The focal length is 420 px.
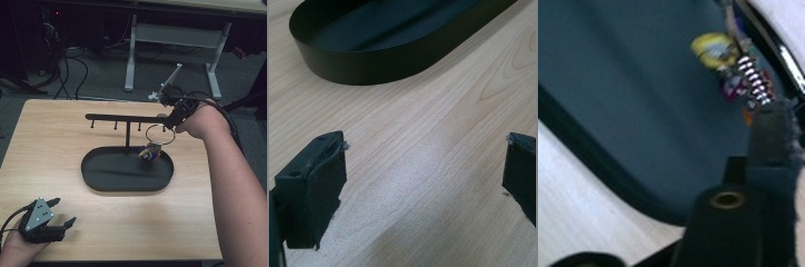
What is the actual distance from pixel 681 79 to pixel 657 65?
0.066ft

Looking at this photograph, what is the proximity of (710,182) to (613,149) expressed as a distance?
0.242 feet

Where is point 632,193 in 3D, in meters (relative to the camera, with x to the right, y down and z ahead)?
(-0.026, 0.043, 0.319)

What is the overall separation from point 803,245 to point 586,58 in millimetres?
213

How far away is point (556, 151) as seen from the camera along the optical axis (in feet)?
1.06

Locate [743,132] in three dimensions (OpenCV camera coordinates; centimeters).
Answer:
(5.4, -0.1, 30.8)

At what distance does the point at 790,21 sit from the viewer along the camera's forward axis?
0.30 metres

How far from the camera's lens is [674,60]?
312 millimetres

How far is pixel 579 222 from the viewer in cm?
32.5

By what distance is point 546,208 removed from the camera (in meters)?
0.33

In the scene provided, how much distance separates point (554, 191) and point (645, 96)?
9.3cm

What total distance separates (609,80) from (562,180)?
0.08 metres

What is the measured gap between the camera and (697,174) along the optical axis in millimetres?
314

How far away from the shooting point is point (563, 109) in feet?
1.05

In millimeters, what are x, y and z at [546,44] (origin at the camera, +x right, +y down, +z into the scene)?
(-85, -63, 321)

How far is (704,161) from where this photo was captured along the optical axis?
0.31m

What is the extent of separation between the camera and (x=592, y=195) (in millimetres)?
323

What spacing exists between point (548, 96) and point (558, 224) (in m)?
0.09
